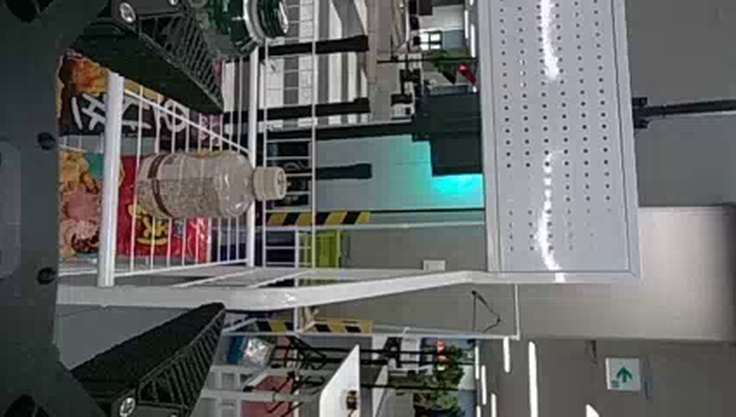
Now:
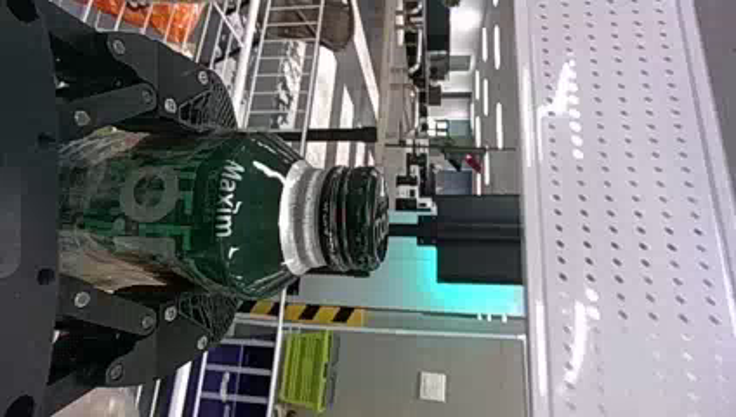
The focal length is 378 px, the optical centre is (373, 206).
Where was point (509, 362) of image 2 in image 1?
hidden
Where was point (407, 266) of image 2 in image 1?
[406, 168]
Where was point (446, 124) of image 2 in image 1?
[440, 35]
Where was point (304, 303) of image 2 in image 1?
[315, 211]
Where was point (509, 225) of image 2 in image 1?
hidden
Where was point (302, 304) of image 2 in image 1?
[314, 212]
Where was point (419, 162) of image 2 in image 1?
[413, 78]
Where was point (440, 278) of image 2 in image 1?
[434, 172]
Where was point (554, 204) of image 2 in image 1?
[501, 58]
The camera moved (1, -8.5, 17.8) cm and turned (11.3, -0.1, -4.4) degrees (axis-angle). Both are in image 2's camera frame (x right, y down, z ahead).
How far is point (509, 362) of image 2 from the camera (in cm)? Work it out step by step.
Same point in image 1: hidden, so can't triangulate
Depth by eye ≈ 181.0 cm
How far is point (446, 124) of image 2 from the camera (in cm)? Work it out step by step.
Same point in image 1: (440, 35)
Lens distortion: small
Without the rotation = (440, 35) rotated by (-11.3, 0.1, 4.4) degrees = (446, 123)
Parallax in y = 123 − 124 = -1 px, too small to triangulate
Depth by eye ≈ 804.4 cm
